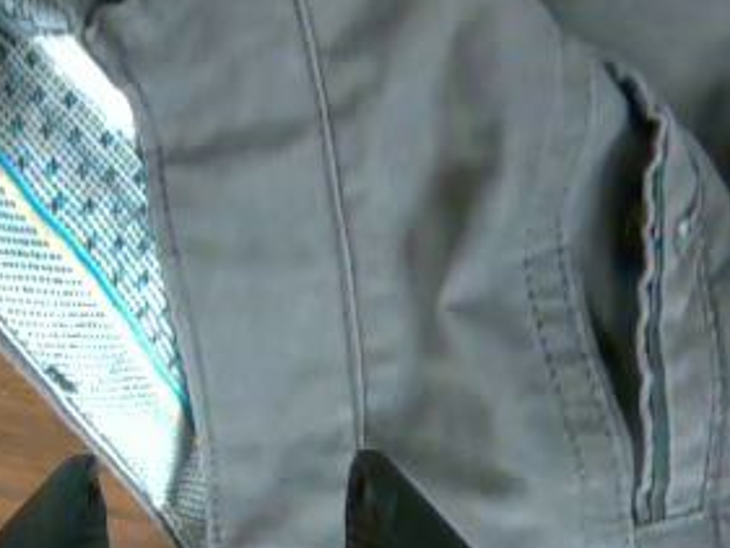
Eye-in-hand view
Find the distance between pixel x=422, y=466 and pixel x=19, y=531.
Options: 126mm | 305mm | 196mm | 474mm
126mm
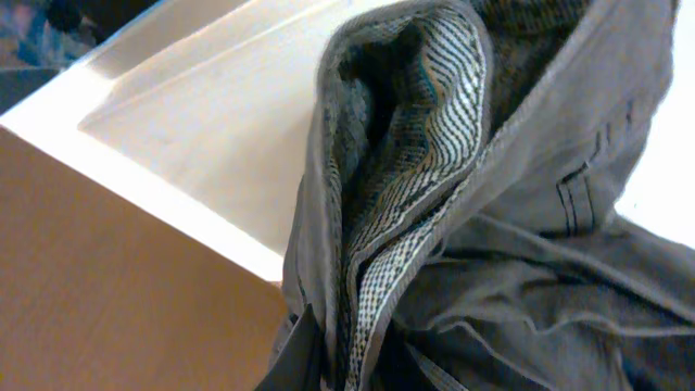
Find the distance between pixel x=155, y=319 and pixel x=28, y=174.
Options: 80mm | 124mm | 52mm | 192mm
192mm
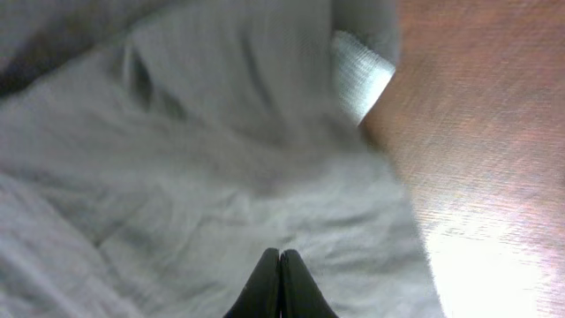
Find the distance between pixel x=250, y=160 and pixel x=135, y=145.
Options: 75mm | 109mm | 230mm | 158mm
75mm
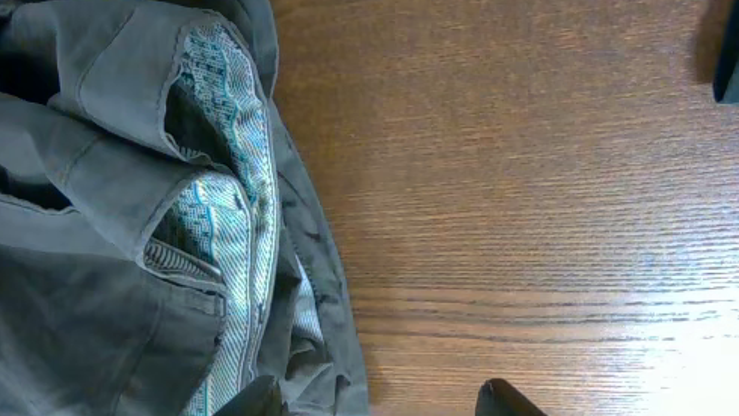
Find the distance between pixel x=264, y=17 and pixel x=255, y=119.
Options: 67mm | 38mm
67mm
